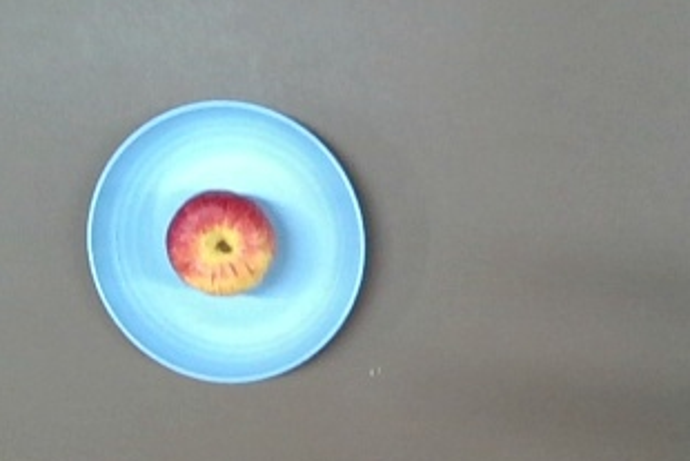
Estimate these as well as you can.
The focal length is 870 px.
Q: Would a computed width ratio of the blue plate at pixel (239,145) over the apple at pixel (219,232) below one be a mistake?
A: Yes
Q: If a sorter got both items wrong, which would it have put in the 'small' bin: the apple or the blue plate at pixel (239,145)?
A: The blue plate
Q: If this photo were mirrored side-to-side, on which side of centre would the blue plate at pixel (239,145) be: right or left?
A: Right
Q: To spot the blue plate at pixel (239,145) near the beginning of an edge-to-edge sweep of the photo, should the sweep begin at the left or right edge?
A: Left
